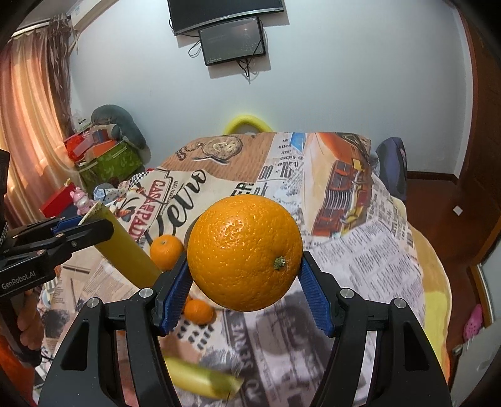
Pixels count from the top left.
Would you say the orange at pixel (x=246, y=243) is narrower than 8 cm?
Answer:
yes
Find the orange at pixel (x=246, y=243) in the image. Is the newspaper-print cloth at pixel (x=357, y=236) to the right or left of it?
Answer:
right
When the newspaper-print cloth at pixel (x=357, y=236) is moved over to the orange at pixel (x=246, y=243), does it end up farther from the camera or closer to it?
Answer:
closer
